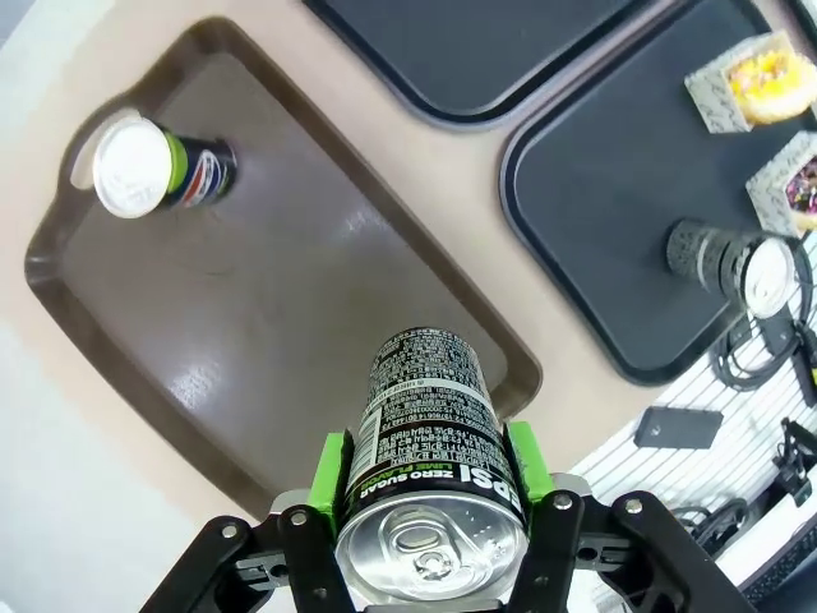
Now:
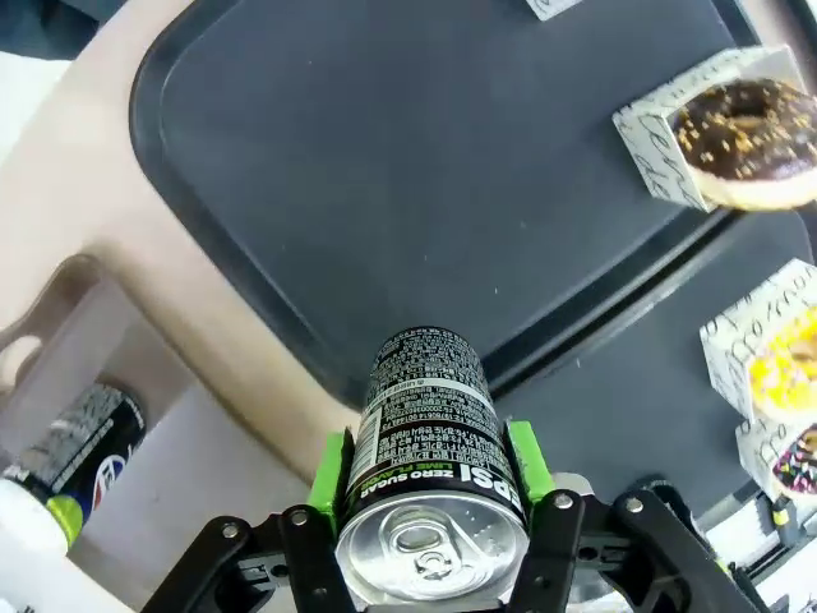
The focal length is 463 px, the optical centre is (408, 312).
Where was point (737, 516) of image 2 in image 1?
[778, 380]
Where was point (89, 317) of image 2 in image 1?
[196, 86]
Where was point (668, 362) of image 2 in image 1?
[667, 105]
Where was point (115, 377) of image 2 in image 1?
[211, 136]
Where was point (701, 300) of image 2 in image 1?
[678, 59]
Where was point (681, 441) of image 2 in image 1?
[700, 186]
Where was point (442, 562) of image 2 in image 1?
moved
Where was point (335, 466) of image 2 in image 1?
on the gripper
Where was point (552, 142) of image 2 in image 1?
out of view
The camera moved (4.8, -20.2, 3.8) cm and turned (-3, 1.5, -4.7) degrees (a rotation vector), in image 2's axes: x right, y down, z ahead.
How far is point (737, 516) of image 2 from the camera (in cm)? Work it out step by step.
Match in image 1: (778, 380)
Lens distortion: too large to triangulate
Estimated depth ≈ 56.4 cm
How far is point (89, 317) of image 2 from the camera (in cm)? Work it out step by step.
Match in image 1: (196, 86)
Lens distortion: too large to triangulate
Estimated depth ≈ 24.4 cm
